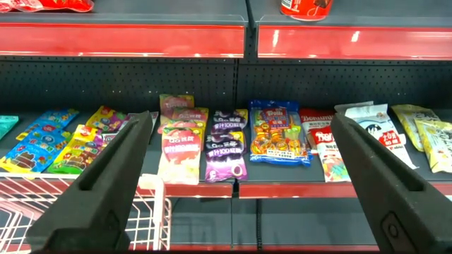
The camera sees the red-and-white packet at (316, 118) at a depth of 0.731m.
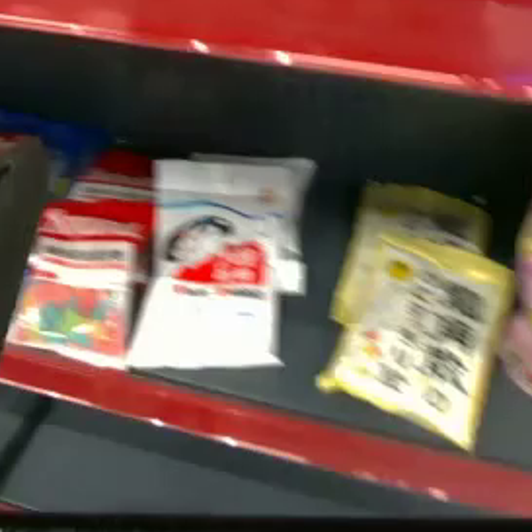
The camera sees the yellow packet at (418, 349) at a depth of 0.575m.
